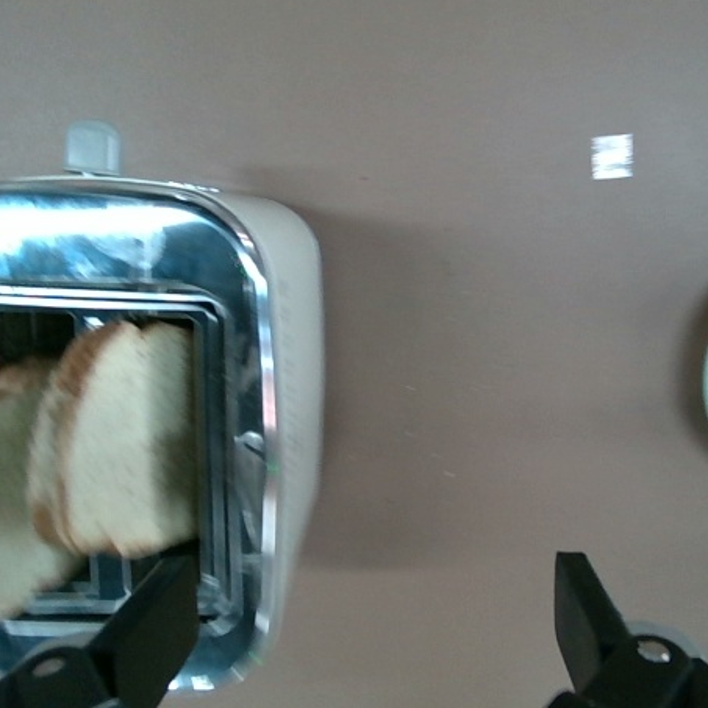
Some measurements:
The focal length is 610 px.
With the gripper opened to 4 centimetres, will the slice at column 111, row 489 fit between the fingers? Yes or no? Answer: no
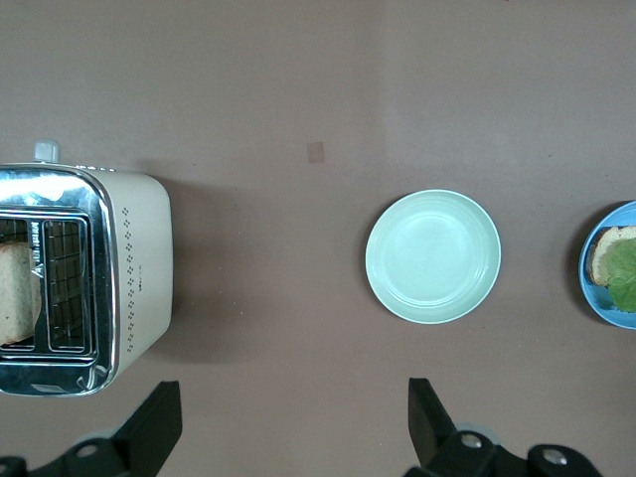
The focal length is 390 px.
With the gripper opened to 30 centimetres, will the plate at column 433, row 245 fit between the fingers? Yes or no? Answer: yes
